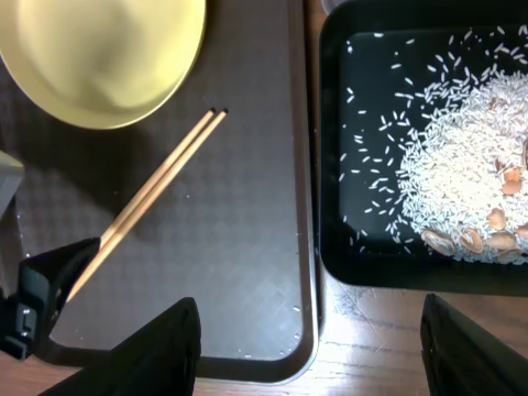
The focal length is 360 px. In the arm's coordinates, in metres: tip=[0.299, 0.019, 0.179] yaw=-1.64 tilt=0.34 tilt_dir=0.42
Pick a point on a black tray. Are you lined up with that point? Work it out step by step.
Black tray: pixel (362, 242)
Spot straight below the gripper: (344, 210)
Offset right in the picture ≈ 0.015 m
Offset up in the picture ≈ -0.025 m
Picture right, in the arm's axes = (cos(yaw), sin(yaw)) = (cos(-1.64), sin(-1.64)) = (-0.069, -0.998)
Picture up, in the arm's axes = (-sin(yaw), cos(yaw)) = (0.998, -0.069)
Move = offset right · picture right + offset up · picture up = 0.015 · (-0.069, -0.998) + (-0.025) · (0.998, -0.069) = (-0.026, -0.013) m
New position = tip + move = (0.299, 0.019) + (-0.026, -0.013) = (0.273, 0.006) m
Length of the move = √((-0.026)² + (-0.013)²) = 0.029 m
Lined up (within 0.02 m)? 0.029 ≥ 0.02, so no
